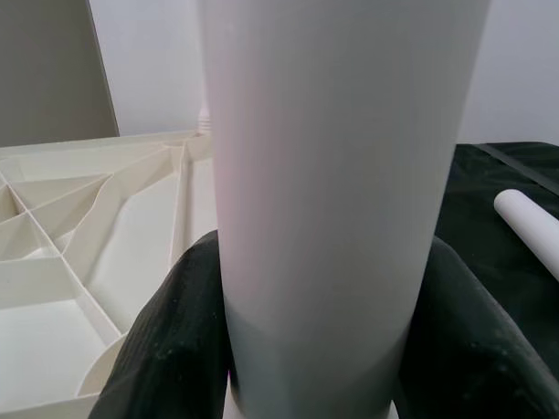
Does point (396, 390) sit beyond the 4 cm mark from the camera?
yes
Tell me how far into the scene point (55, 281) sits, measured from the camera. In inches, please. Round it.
I'd say 8 in.
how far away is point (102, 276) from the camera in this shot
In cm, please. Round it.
23 cm, roughly.
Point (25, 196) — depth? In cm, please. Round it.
Somewhere near 33 cm.
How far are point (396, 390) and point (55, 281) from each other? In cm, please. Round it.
It comes to 21 cm.
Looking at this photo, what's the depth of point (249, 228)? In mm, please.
Estimated at 55 mm.
